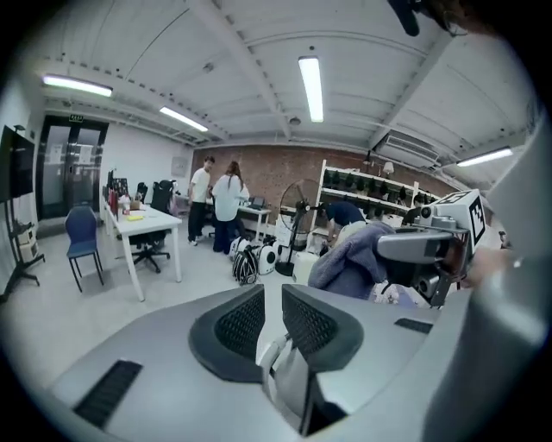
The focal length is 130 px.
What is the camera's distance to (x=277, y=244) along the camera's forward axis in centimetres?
217.3

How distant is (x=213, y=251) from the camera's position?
2232mm

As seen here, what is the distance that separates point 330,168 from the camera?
234.1 cm

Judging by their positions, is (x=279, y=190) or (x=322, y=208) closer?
(x=322, y=208)

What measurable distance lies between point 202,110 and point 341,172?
3.404 m

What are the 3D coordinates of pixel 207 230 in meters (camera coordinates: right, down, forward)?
(-1.738, 0.251, 3.225)

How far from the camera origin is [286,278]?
6.005 feet

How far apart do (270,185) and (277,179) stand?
9.27 inches

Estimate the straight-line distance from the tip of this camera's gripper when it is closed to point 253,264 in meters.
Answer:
1.555

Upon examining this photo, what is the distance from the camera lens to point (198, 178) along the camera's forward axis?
2.143 meters

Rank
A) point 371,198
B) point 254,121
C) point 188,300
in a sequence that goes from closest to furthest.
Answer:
point 188,300 < point 371,198 < point 254,121

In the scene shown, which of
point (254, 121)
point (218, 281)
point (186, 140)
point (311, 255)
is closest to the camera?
point (218, 281)

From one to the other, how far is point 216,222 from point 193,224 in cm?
58.9

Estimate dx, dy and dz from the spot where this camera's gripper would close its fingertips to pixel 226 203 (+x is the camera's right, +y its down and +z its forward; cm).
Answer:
(-76.0, -34.7, 190.6)

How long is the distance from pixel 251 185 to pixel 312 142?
203.9cm

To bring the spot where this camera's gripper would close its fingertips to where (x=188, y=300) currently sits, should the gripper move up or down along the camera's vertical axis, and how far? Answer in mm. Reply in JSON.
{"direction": "down", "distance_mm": 768}

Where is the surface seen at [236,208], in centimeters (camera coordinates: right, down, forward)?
(-61.0, -21.9, 213.0)

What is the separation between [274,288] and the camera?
1565 millimetres

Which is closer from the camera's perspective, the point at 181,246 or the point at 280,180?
the point at 181,246

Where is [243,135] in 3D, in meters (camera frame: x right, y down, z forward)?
(-0.910, -2.652, 3.551)

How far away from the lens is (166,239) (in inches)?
88.51

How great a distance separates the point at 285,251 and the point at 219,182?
1913mm

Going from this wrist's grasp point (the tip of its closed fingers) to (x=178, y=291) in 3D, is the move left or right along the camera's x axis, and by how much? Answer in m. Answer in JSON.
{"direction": "left", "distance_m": 1.063}

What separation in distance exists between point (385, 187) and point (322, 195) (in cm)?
134.0

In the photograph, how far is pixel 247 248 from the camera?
1694 millimetres

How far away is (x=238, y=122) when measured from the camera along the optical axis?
9.353ft
